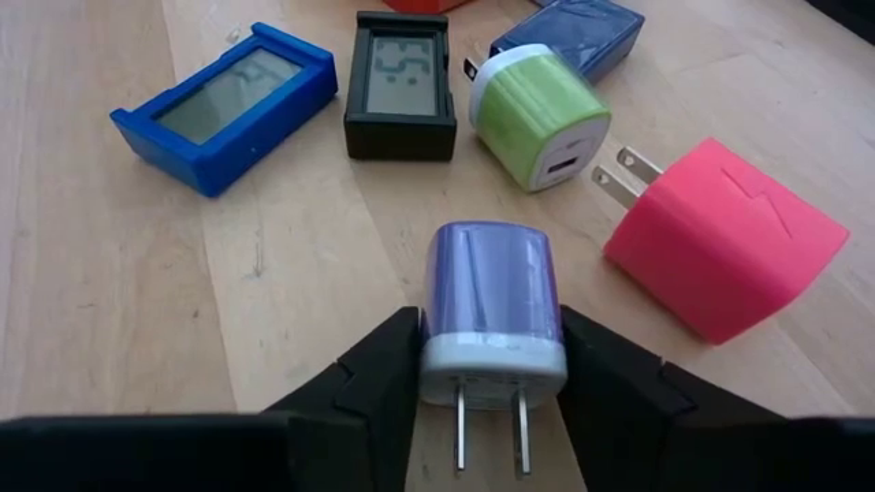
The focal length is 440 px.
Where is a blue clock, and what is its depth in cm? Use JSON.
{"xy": [224, 101], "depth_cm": 13.8}
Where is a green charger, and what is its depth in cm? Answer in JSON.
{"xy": [537, 116], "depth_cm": 12.4}
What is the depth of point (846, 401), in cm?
11.2
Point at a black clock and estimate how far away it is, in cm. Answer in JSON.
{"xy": [401, 82], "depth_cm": 14.9}
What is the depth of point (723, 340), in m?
0.112
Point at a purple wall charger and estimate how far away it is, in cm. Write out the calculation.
Pixel: (494, 308)
Opposite edges: (424, 343), (563, 351)
Span in the image = sqrt((563 - 424)^2 + (351 - 343)^2) = 139 px
Real span ≈ 2.7 cm
Depth = focal length * real span / span in the image = 440 * 2.7 / 139 = 8.5 cm
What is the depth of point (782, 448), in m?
0.041
